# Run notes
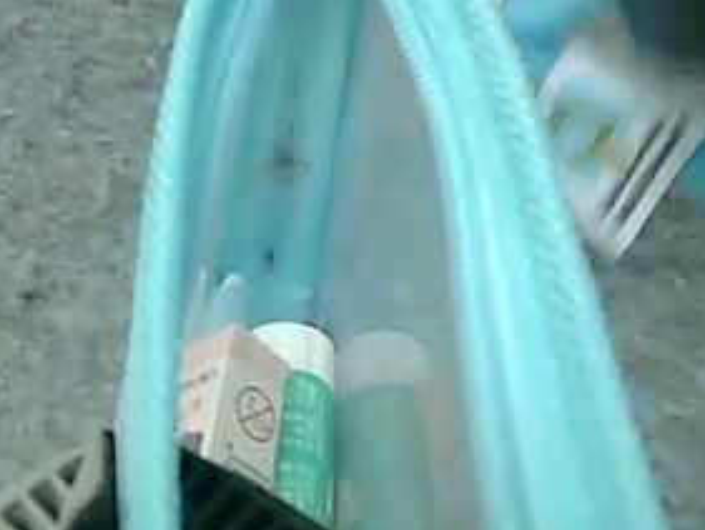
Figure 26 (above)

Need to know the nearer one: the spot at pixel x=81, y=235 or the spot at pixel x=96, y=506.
The spot at pixel x=96, y=506.
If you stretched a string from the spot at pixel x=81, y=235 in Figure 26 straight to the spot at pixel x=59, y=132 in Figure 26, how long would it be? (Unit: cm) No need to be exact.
5 centimeters.
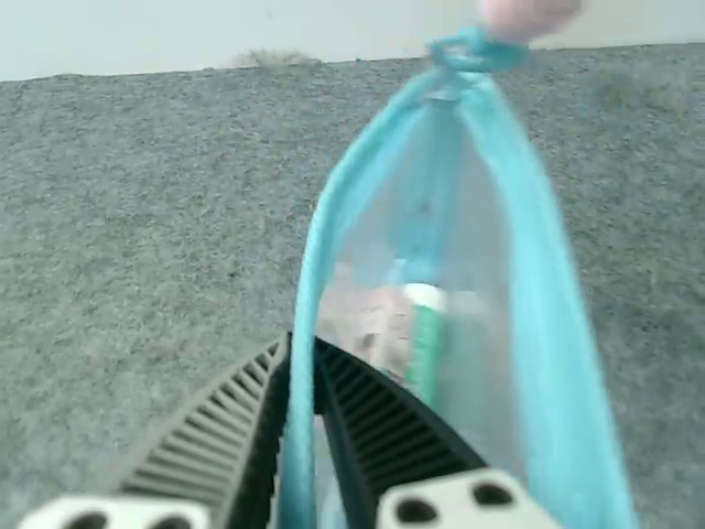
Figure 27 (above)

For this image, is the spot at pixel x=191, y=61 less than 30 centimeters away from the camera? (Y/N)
N.
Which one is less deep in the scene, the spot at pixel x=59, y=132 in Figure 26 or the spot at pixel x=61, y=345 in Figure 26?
The spot at pixel x=61, y=345 in Figure 26.
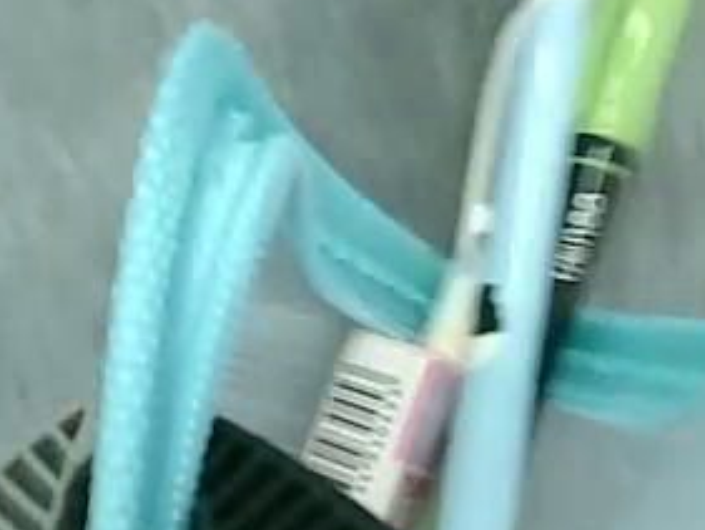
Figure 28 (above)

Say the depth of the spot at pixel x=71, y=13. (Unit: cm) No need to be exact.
16 centimeters.
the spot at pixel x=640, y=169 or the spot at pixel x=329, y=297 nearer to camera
The spot at pixel x=329, y=297.
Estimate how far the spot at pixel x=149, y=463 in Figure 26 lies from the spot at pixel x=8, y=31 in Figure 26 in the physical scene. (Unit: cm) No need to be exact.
30 centimeters.
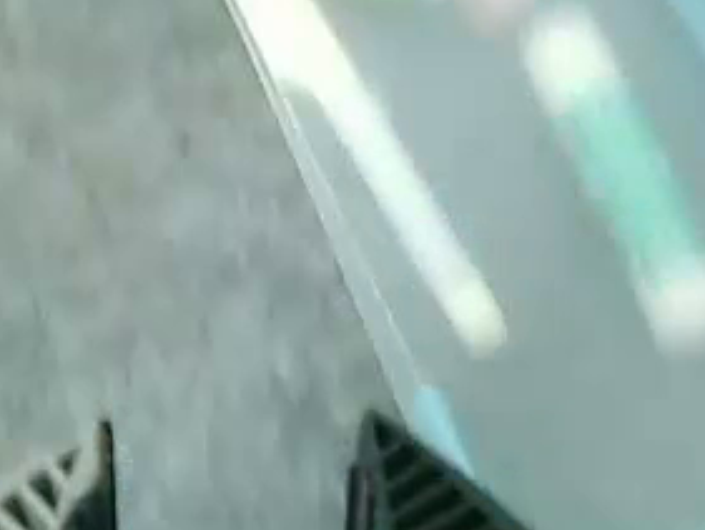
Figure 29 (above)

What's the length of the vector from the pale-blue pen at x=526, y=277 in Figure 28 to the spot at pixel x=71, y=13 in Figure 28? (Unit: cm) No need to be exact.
7 centimeters.
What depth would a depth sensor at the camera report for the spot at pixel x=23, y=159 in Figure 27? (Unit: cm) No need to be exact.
44 centimeters.
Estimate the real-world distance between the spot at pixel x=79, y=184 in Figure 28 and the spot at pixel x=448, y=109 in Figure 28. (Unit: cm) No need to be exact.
6 centimeters.
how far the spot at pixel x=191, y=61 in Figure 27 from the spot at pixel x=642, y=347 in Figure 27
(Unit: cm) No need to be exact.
54 centimeters.
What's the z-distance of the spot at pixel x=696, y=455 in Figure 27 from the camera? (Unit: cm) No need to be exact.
19 centimeters.
